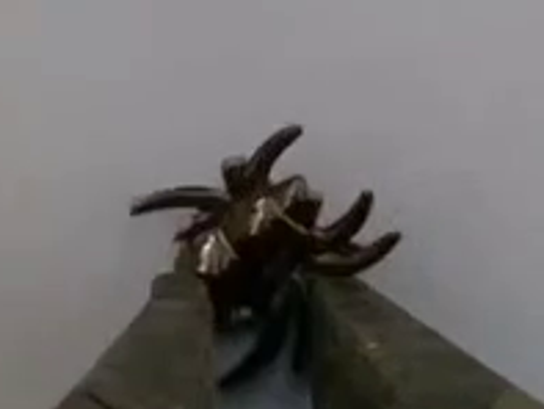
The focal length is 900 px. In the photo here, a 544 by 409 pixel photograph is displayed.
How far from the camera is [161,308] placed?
0.10 m

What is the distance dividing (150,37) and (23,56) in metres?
0.02

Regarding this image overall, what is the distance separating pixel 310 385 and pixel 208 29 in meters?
0.05

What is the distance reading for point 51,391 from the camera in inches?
4.27

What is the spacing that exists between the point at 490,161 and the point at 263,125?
0.03 m

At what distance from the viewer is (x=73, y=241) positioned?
0.11 metres

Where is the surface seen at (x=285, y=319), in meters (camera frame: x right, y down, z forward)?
(0.001, 0.014, 0.109)

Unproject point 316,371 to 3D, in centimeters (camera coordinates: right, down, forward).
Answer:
(0.4, 1.8, 10.0)

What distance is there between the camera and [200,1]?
0.379 ft

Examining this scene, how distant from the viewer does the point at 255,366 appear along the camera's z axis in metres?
0.11

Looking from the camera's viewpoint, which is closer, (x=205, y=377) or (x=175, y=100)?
(x=205, y=377)

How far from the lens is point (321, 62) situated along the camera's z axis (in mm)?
115

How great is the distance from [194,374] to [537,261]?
51 mm

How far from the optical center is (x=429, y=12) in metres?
0.12

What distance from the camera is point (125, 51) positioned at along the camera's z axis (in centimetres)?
11.4

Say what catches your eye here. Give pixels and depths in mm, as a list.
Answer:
- small black spider (258, 225): 107 mm

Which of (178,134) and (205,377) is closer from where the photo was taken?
(205,377)
